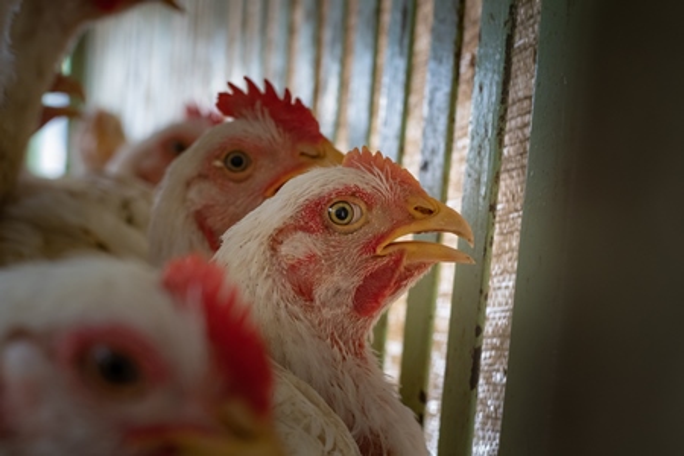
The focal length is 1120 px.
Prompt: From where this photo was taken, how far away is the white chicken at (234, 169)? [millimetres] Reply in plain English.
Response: In this image, the depth of the white chicken at (234, 169) is roughly 403 millimetres.

